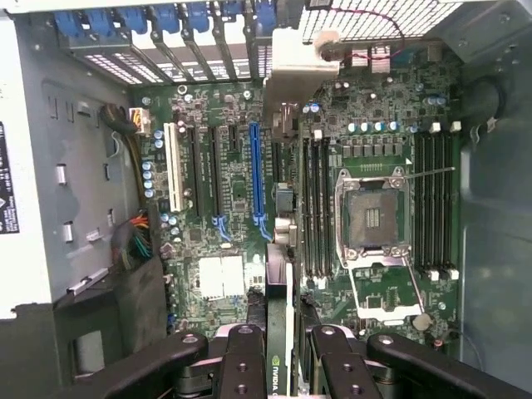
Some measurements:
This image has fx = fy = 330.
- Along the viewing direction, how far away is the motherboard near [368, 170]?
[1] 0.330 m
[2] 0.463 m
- [1] 0.330 m
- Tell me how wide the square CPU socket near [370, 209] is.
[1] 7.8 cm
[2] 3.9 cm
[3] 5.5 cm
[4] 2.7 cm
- [3] 5.5 cm
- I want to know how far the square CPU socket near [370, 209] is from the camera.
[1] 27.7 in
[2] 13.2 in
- [2] 13.2 in
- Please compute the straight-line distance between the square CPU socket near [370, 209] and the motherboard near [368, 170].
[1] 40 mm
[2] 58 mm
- [1] 40 mm
